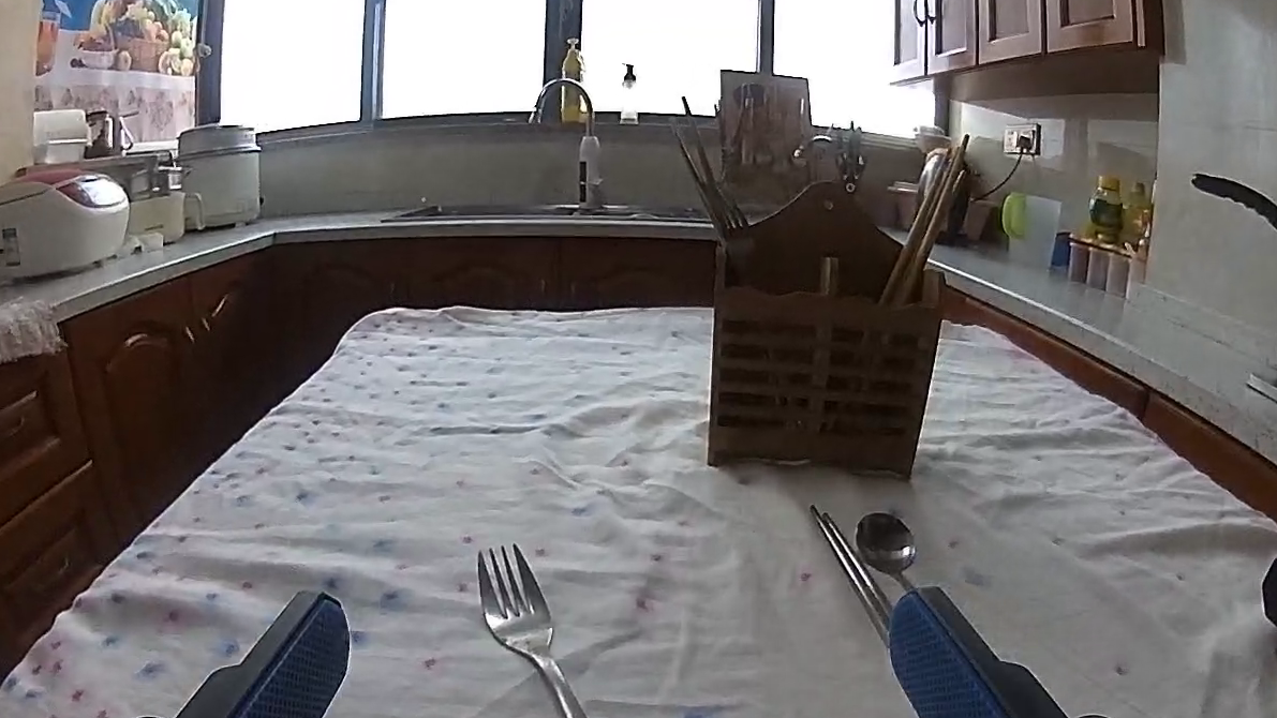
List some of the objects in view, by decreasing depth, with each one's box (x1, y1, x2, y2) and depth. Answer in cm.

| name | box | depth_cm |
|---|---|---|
| white rice cooker | [178, 124, 262, 228] | 151.4 |
| wooden utensil holder | [707, 185, 944, 477] | 40.4 |
| metal spoon | [855, 511, 917, 593] | 32.4 |
| metal chopsticks | [810, 505, 893, 643] | 28.3 |

